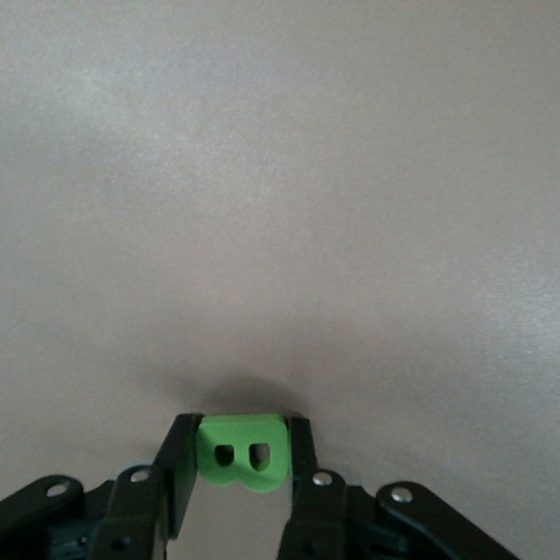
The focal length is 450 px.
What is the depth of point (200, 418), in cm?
15.6
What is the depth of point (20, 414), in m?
0.16
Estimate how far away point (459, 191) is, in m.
0.15
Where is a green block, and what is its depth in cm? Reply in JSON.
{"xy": [245, 448], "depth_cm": 14.7}
